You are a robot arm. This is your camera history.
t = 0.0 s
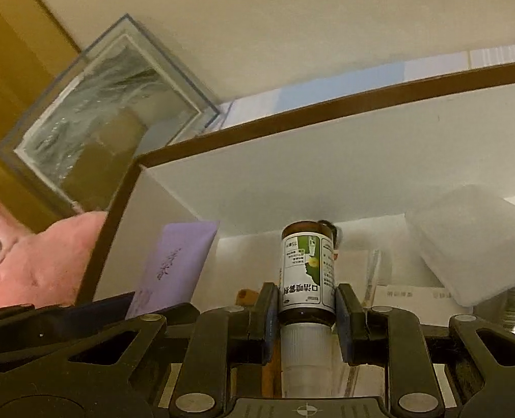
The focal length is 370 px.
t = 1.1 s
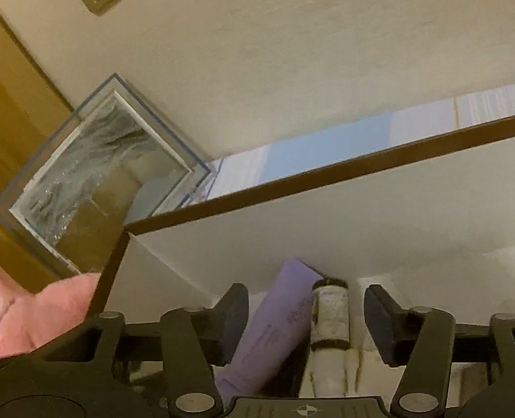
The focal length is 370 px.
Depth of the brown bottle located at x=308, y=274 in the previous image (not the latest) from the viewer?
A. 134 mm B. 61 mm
A. 134 mm
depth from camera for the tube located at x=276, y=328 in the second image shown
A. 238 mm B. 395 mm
A. 238 mm
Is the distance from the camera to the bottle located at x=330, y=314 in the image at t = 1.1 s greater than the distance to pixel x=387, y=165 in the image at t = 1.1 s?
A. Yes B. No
A. Yes
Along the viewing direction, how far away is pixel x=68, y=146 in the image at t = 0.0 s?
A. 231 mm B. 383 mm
B. 383 mm
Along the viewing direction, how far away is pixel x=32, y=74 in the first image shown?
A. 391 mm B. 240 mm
A. 391 mm
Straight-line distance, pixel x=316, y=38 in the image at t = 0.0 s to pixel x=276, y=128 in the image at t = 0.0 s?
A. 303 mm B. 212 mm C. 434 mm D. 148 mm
B. 212 mm
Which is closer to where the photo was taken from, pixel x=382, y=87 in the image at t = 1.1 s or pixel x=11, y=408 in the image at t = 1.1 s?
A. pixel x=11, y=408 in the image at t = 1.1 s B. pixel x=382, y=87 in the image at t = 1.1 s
A. pixel x=11, y=408 in the image at t = 1.1 s
